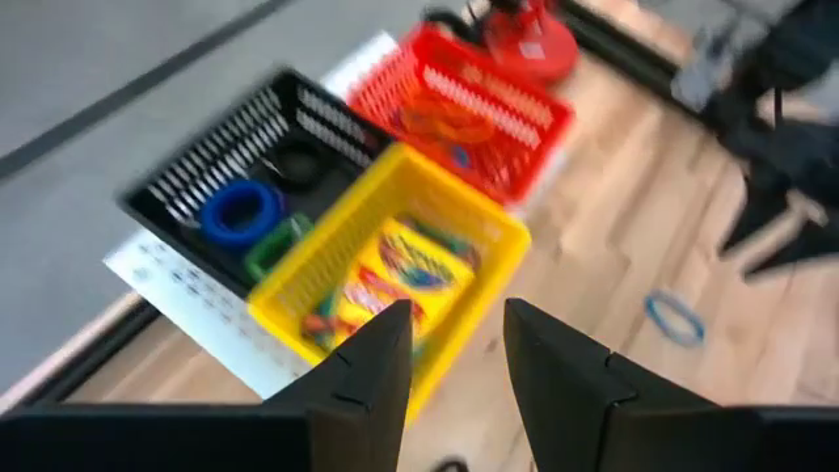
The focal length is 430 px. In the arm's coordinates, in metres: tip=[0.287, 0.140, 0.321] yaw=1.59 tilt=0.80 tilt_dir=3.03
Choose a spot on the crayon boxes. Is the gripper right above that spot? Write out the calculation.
Crayon boxes: at (392, 278)
Going straight down, the gripper lands at: (387, 407)
Gap right in the picture: about -0.009 m
Gap up in the picture: about 0.067 m
Picture right, in the arm's axes = (cos(yaw), sin(yaw)) = (cos(1.59), sin(1.59)) = (-0.019, 1.000)
Picture up, in the arm's axes = (-sin(yaw), cos(yaw)) = (-1.000, -0.019)
Move = gap right * picture right + gap up * picture up = -0.009 * (-0.019, 1.000) + 0.067 * (-1.000, -0.019) = (-0.067, -0.010) m
Target = tip + move = (0.287, 0.140) + (-0.067, -0.010) = (0.220, 0.130) m
Distance to move = sqrt((-0.067)^2 + (-0.010)^2) = 0.068 m
Lined up (within 0.02 m)? 0.068 >= 0.02, so no
